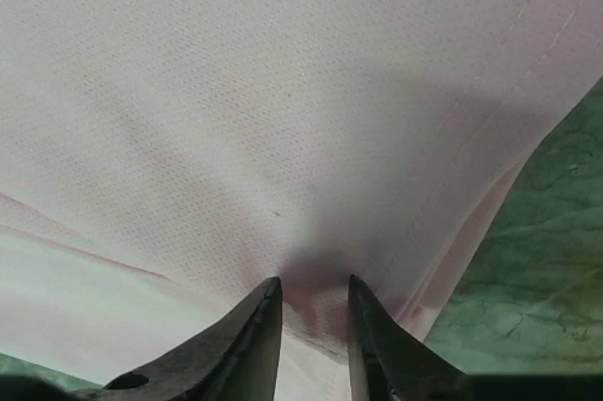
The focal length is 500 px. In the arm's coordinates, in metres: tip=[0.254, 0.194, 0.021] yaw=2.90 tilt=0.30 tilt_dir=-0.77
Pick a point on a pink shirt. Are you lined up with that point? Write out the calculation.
Pink shirt: pixel (268, 90)
Where the gripper would land: (317, 280)
Gap right in the picture ≈ -0.011 m
Gap up in the picture ≈ 0.058 m
Picture right, in the arm's axes = (cos(yaw), sin(yaw)) = (cos(2.90), sin(2.90)) = (-0.971, 0.239)
Picture up, in the arm's axes = (-sin(yaw), cos(yaw)) = (-0.239, -0.971)
Move = gap right × picture right + gap up × picture up = -0.011 × (-0.971, 0.239) + 0.058 × (-0.239, -0.971) = (-0.003, -0.059) m
New position = tip + move = (0.254, 0.194) + (-0.003, -0.059) = (0.251, 0.135) m
Distance to move = √((-0.003)² + (-0.059)²) = 0.059 m
Lined up (within 0.02 m)? 0.059 ≥ 0.02, so no
